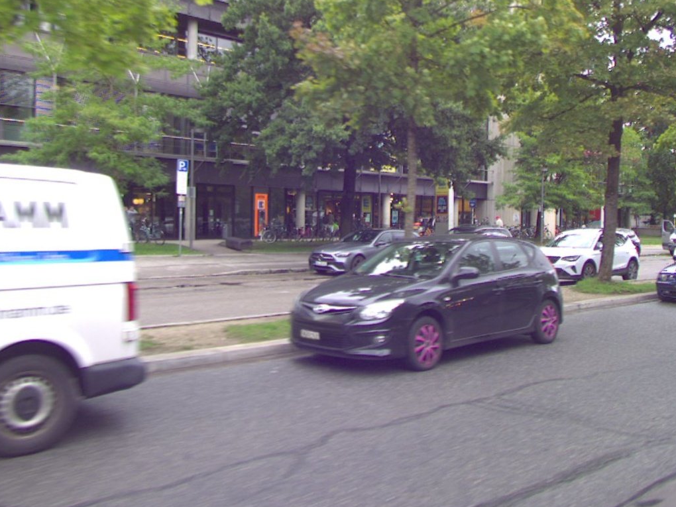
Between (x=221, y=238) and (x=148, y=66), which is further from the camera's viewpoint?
(x=221, y=238)

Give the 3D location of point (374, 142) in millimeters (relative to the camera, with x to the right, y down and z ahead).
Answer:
(1582, -4660, 28450)

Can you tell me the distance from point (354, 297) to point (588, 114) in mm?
9955

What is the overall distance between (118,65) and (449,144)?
19498 millimetres

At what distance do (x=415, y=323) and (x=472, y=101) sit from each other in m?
6.03

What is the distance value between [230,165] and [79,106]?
14.5 metres

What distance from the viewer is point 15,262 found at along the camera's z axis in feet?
14.4

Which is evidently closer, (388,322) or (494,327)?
(388,322)

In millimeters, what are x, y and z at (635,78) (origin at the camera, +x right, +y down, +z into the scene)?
(6846, -3883, 15161)

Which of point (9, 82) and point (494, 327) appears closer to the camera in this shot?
point (494, 327)

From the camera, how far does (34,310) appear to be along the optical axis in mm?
4426

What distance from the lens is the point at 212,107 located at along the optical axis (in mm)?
27697

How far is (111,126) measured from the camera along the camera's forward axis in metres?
22.4

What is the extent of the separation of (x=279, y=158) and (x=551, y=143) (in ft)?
37.7

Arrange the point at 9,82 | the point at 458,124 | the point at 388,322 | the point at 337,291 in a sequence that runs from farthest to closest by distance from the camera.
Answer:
the point at 9,82, the point at 458,124, the point at 337,291, the point at 388,322

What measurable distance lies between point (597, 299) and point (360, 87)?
7066 millimetres

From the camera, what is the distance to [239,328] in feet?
29.0

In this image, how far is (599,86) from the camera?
1597 cm

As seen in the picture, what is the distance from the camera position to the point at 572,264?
17.7 metres

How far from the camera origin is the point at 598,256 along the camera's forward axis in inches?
711

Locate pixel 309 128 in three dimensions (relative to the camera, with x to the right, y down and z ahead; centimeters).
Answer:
(-103, -427, 2308)

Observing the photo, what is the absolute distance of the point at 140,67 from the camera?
282 inches

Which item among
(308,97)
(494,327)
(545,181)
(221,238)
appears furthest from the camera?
(545,181)
